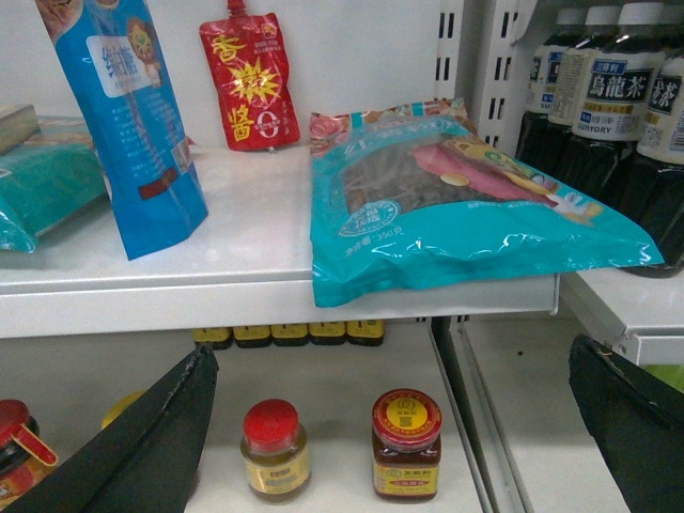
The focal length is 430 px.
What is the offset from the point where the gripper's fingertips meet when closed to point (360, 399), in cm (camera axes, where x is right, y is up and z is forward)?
(0.4, -15.9, 49.1)

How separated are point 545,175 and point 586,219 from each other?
79 mm

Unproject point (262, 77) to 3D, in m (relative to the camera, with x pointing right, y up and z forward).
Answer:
(-0.108, 0.231, 0.518)

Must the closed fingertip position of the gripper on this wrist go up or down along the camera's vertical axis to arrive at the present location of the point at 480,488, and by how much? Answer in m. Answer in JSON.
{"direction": "down", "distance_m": 0.226}

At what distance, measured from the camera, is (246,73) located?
51.4 cm

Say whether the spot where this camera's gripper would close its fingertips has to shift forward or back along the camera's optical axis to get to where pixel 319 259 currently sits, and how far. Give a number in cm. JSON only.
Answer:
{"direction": "forward", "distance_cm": 16.2}

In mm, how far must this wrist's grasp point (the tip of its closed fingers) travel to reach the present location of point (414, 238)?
163

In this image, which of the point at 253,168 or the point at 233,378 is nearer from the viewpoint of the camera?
the point at 253,168

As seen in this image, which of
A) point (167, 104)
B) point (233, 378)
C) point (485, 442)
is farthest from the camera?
point (233, 378)

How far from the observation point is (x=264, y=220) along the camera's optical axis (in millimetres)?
357

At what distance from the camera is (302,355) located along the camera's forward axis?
26.32 inches

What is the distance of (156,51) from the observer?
31.7cm

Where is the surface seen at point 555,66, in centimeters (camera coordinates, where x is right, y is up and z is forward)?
(23.1, 22.8, 48.1)

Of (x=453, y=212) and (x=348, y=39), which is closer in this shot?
(x=453, y=212)

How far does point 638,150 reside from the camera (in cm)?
35.5

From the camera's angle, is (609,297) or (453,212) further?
(609,297)

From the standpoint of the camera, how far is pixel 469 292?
26.9cm

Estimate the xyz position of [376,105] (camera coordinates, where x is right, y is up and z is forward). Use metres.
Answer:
(0.033, 0.213, 0.559)

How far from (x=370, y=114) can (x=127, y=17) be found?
322 mm

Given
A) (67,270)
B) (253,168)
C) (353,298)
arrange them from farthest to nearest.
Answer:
(253,168), (67,270), (353,298)

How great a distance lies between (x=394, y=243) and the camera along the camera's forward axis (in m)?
0.255

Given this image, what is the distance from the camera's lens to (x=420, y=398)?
45.0cm

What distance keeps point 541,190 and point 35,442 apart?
1.668 ft

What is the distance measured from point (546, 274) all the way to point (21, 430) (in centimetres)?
48.5

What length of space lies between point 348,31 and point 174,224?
1.138ft

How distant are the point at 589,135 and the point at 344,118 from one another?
11.30 inches

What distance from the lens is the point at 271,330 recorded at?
2.220ft
